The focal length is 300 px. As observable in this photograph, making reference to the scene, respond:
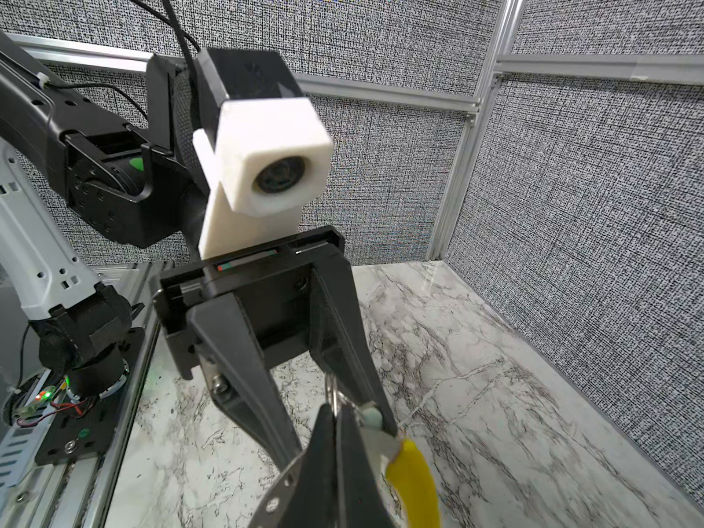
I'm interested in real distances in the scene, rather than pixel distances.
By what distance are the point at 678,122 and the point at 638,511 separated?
496 millimetres

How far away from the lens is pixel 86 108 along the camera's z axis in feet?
0.720

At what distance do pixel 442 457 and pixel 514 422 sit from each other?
14.4 centimetres

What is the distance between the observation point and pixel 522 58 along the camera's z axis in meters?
0.620

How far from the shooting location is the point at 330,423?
84 millimetres

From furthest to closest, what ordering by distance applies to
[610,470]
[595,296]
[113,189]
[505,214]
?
[505,214]
[595,296]
[610,470]
[113,189]

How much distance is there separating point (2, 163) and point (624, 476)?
0.829m

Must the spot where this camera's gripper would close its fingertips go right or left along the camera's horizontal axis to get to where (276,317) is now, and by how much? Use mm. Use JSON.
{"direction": "left", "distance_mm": 37}

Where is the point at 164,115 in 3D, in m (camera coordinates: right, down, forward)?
(-0.118, -0.088, 0.177)

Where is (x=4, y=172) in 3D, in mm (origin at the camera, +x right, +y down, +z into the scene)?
(-343, -85, 271)

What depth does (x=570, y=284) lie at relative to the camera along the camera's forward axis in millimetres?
595

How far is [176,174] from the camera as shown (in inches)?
8.06

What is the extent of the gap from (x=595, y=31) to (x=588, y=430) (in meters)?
0.620

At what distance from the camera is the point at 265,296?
5.78 inches

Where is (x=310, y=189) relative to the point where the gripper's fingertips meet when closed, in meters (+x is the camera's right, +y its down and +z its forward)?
(-0.010, -0.073, 0.013)

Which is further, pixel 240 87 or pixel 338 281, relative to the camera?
pixel 338 281

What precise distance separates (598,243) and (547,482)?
1.248 ft

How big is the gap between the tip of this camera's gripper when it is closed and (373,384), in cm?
3.5

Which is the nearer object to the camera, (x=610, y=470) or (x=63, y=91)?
(x=63, y=91)

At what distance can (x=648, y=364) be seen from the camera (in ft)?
1.629

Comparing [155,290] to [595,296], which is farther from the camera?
[595,296]

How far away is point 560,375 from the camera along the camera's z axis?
2.009ft

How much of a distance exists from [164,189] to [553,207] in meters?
0.682

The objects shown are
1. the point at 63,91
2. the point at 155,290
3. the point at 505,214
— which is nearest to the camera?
the point at 155,290

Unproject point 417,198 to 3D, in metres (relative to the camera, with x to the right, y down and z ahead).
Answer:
(0.181, -0.175, 0.832)

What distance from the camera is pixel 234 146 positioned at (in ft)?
0.273

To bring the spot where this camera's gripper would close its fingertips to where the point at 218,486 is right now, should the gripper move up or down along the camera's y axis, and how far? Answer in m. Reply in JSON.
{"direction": "down", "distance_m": 0.196}
